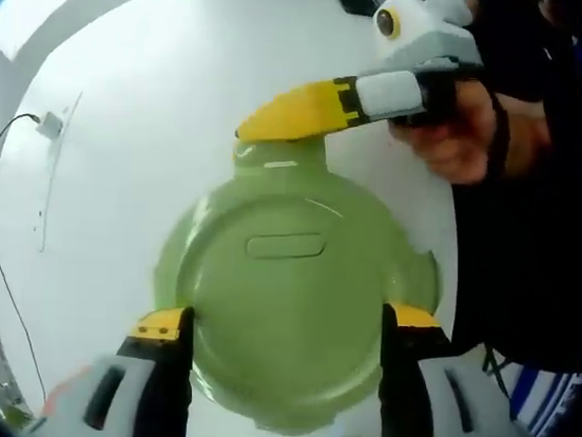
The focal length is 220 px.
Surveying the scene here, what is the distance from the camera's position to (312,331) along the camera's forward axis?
0.115 m

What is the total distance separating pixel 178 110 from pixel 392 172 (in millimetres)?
250

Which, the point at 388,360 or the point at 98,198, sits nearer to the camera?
the point at 388,360

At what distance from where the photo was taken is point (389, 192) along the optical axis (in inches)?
8.14

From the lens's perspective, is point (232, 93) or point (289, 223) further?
point (232, 93)

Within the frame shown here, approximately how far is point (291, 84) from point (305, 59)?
53mm

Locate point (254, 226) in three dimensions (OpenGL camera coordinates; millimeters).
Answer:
(-21, -4, -126)

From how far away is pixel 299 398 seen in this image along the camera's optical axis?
0.105 metres

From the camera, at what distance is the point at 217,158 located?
208 mm

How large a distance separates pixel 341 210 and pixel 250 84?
0.194 meters

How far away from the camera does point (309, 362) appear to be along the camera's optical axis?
0.362 feet

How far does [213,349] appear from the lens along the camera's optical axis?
111 mm

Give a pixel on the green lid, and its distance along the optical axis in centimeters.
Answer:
(289, 302), 11.9 centimeters

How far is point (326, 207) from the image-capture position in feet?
0.421

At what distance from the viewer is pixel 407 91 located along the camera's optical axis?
8.9 cm

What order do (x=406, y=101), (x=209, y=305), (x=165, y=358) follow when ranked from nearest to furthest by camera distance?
(x=165, y=358)
(x=406, y=101)
(x=209, y=305)

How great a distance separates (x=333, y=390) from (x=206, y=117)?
271 millimetres

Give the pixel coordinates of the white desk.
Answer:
[147, 154]

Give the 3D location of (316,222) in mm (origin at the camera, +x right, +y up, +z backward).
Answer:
(15, -2, -127)
